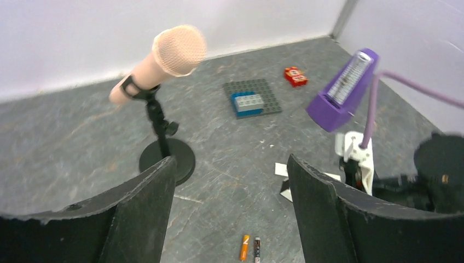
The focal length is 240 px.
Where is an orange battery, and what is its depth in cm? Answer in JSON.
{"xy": [244, 251], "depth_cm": 41.0}
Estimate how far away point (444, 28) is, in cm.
65.8
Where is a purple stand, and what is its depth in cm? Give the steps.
Pixel: (331, 112)
Opposite edges: (317, 124), (378, 58)
Size in pixels = sqrt((378 - 317)^2 + (124 - 58)^2) = 90 px
Real size ≈ 20.4 cm
Depth = focal length * real size / size in pixels = 240 * 20.4 / 90 = 54.4 cm
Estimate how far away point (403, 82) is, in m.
0.766
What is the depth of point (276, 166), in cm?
53.0
